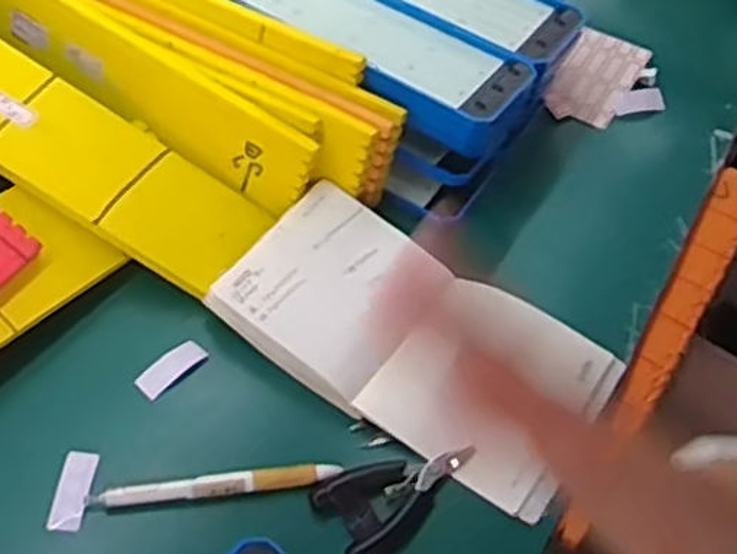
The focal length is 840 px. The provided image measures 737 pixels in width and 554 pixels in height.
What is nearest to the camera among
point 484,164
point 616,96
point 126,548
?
point 126,548

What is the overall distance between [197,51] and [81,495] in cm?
31.4

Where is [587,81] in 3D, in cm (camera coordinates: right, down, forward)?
(19.4, -17.3, 74.1)

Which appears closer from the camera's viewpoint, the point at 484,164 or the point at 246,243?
the point at 246,243

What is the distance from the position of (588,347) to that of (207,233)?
26.4 cm

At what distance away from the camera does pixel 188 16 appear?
0.613 metres

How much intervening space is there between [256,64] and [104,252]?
173mm

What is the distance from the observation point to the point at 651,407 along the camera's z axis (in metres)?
0.542

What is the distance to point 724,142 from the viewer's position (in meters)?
0.705

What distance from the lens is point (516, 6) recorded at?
27.01 inches

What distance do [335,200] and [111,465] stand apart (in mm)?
231

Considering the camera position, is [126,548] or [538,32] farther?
[538,32]

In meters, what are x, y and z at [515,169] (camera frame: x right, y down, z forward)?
(0.122, -0.089, 0.697)

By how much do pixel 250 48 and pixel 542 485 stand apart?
1.190 ft

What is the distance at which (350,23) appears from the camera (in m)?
0.645

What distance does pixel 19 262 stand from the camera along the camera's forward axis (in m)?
0.510

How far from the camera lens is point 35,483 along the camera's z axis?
0.482m

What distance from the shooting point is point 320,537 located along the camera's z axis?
47.2cm

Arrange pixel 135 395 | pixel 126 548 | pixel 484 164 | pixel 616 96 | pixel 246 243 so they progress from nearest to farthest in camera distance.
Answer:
pixel 126 548, pixel 135 395, pixel 246 243, pixel 484 164, pixel 616 96

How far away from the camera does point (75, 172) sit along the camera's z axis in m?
0.546

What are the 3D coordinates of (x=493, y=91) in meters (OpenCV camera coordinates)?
(0.090, -0.133, 0.603)

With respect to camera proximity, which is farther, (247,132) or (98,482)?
(247,132)

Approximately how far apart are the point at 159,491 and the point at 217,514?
3.6 centimetres
